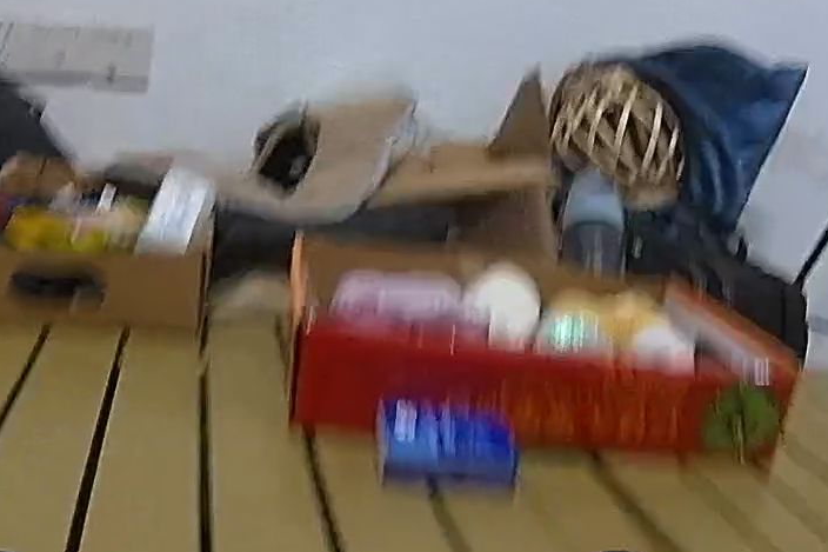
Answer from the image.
Can you tell how far the red cardboard box seen at (536, 396) is from the camera?
=> 20 in.
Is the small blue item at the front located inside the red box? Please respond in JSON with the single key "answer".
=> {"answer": "no"}
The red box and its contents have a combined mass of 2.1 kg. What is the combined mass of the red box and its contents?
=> 2.1 kg
distance from camera to the slatted wooden table seen at (199, 494)?
=> 17 in.
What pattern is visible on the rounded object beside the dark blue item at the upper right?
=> Criss-cross lattice
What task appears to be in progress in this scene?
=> Sorting or packing items into boxes
